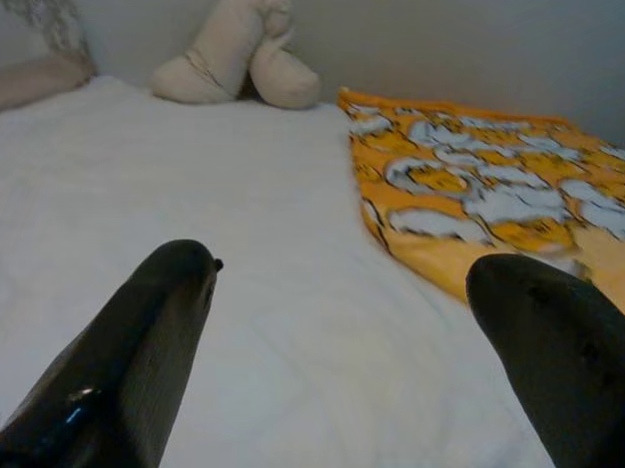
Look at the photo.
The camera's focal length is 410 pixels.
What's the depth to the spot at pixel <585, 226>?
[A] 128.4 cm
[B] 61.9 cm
B
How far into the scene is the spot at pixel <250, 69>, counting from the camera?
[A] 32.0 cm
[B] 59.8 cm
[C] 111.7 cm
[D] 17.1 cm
C
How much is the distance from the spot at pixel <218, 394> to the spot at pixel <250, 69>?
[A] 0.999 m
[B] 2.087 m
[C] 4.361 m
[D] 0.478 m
A
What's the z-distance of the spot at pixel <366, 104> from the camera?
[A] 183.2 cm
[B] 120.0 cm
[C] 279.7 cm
B
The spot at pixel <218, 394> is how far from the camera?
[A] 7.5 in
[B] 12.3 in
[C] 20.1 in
B
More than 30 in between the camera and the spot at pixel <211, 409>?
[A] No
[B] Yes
A
